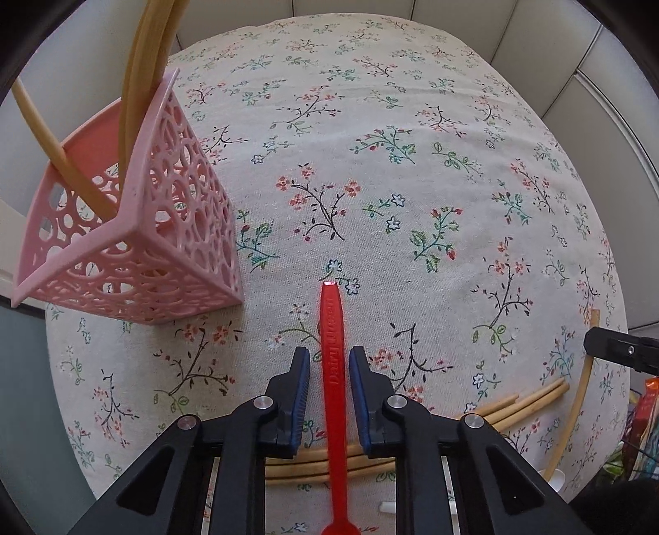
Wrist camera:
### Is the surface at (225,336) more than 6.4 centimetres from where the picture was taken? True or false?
True.

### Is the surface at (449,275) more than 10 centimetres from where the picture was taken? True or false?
True.

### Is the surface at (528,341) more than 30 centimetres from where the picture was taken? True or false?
False.

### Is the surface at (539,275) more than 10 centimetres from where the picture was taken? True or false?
True.

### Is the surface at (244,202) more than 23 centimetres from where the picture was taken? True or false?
False.

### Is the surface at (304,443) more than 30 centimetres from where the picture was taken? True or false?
False.

